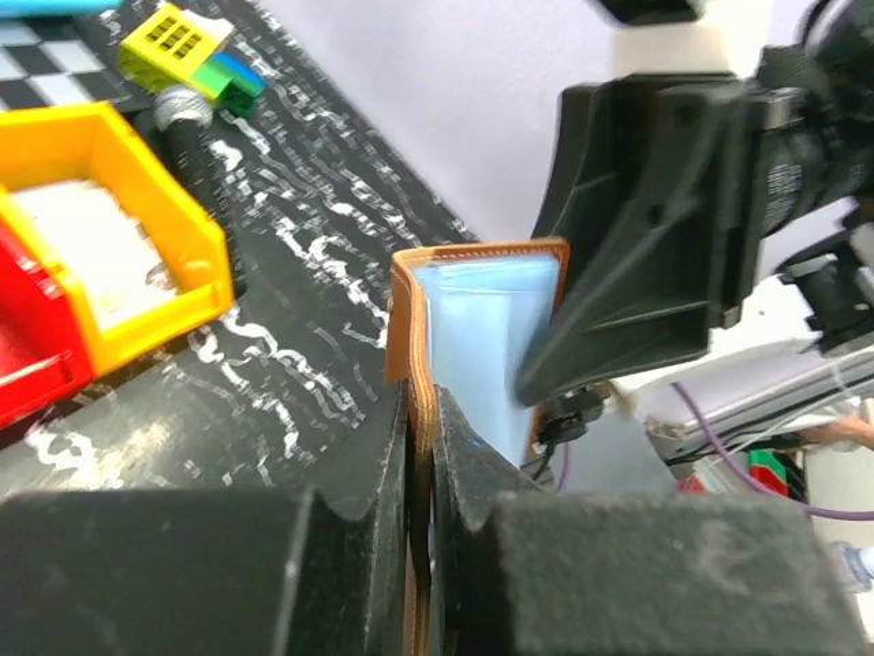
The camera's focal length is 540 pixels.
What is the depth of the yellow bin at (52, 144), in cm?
37.7
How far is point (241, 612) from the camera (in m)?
0.031
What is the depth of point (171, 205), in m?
0.410
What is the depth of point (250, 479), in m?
0.411
